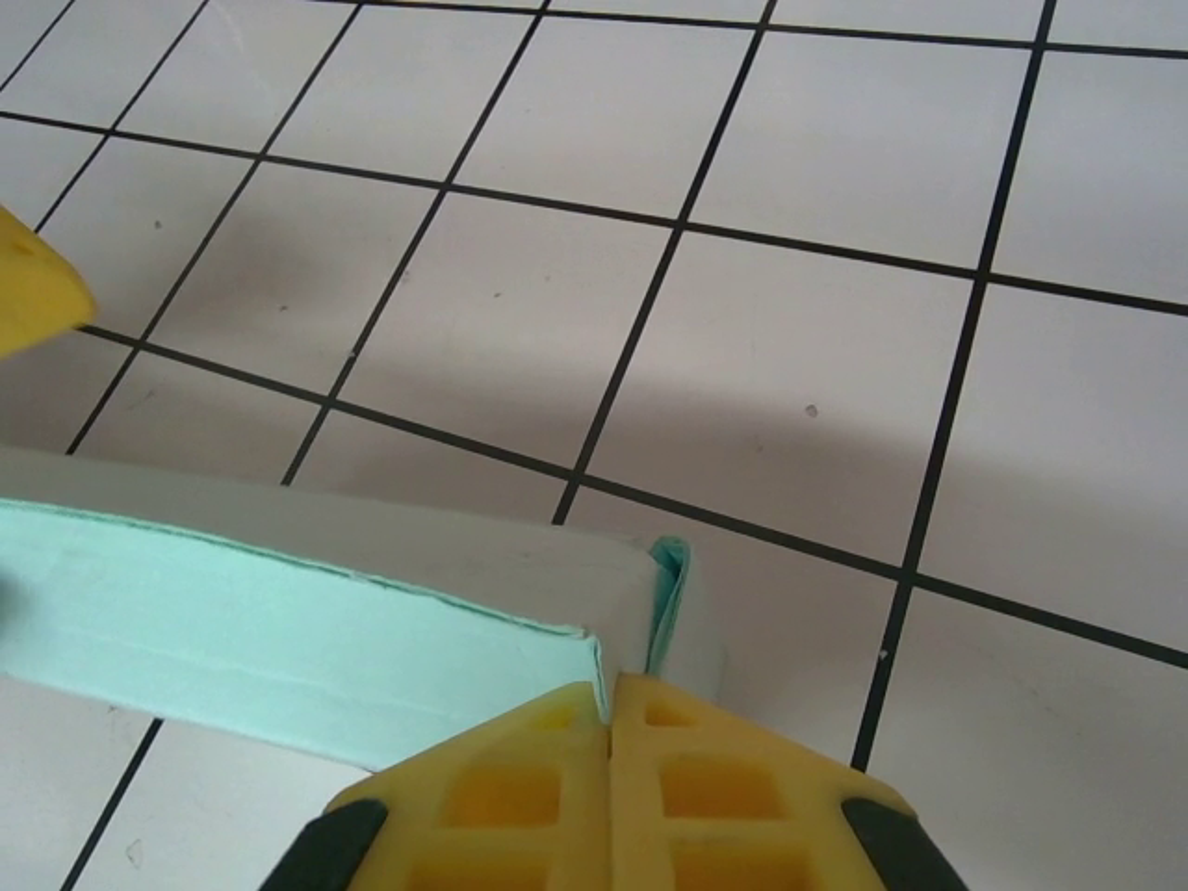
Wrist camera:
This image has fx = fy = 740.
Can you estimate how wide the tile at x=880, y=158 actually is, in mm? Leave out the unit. 94
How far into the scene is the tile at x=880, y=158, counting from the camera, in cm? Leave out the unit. 25.3
